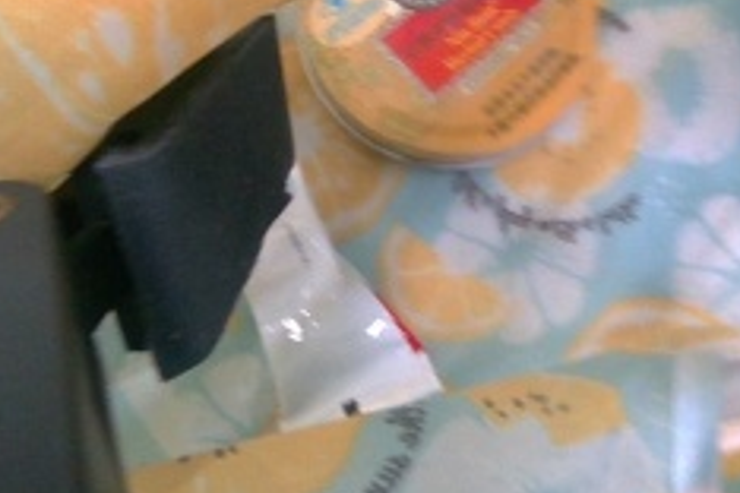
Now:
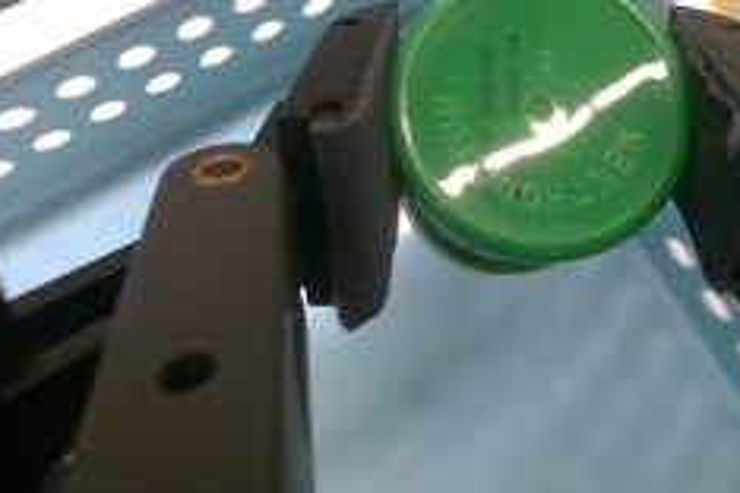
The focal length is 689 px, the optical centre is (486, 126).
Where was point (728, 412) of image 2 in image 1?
out of view
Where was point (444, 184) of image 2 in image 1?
moved
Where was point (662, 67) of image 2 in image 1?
moved
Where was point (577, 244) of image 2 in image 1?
moved
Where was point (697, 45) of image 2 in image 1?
on the gripper
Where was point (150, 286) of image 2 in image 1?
on the gripper
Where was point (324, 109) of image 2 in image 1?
on the gripper
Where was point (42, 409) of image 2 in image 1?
on the gripper
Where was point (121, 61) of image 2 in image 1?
out of view
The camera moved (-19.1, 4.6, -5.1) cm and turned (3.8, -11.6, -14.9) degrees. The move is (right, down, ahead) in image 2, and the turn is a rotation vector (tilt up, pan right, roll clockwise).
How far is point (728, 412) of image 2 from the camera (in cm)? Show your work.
Match in image 1: out of view, so can't triangulate
Estimated depth ≈ 17.9 cm
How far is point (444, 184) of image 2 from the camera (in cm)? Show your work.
Match in image 1: it moved, so can't triangulate
Estimated depth ≈ 7.8 cm
